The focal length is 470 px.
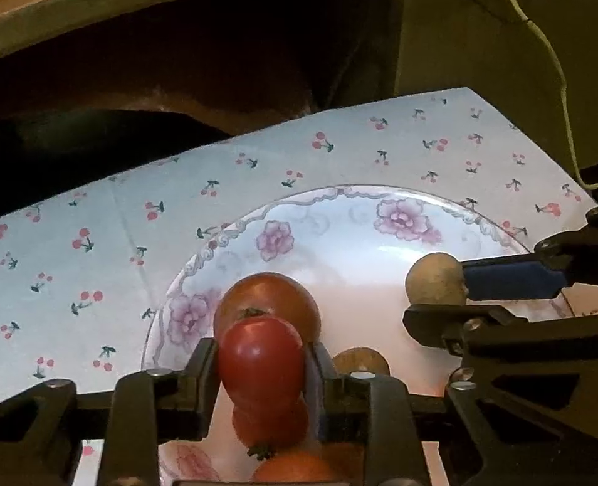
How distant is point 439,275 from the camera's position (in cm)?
18.5

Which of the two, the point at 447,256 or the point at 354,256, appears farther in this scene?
the point at 354,256

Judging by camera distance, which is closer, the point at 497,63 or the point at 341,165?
the point at 341,165

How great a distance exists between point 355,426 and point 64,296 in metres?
0.182

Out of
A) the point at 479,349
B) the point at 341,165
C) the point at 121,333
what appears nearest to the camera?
the point at 479,349

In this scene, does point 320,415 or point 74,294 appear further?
point 74,294

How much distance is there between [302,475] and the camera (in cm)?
13.6

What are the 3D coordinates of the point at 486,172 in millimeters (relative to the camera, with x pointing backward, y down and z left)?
(-284, -45, -122)

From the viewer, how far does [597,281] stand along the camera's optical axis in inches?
5.87

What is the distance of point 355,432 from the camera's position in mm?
105

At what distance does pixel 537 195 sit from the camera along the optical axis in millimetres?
271

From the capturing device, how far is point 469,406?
0.086 metres

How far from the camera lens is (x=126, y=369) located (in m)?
0.200

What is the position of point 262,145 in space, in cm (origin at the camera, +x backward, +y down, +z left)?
(-29.0, -6.1, 2.3)

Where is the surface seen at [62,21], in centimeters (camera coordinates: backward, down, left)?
(-18.7, -10.8, 11.3)

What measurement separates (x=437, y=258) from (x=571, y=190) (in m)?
0.159

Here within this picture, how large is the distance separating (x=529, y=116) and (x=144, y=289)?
1.222 ft

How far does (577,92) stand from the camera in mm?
393

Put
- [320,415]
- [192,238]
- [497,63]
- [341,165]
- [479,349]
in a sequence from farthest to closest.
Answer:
[497,63], [341,165], [192,238], [479,349], [320,415]

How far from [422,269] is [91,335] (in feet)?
0.519

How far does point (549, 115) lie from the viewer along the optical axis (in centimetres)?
40.2

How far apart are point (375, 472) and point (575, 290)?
0.214m

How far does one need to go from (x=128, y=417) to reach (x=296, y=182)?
20.8cm
